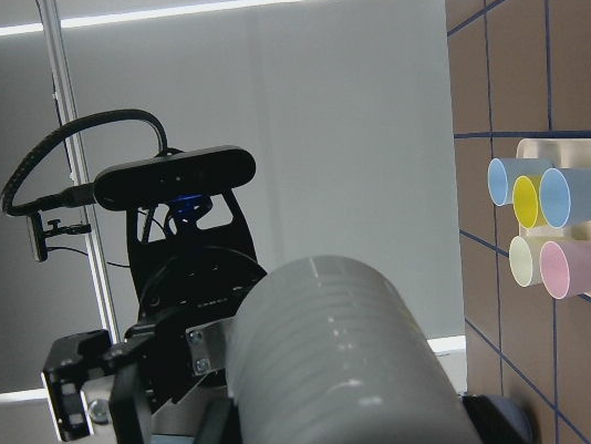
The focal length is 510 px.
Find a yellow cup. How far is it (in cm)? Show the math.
Position in the image: (526, 189)
Edge pixels: (526, 176), (531, 227)
Size in the image = √((531 - 526)² + (227 - 176)²) = 51 px
Real size ≈ 7.3 cm
Distance from the camera = focal length · real size / size in the image = 510 · 7.3 / 51 = 73.0 cm
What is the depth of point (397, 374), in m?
0.12
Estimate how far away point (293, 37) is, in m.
1.99
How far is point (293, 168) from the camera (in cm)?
209.7
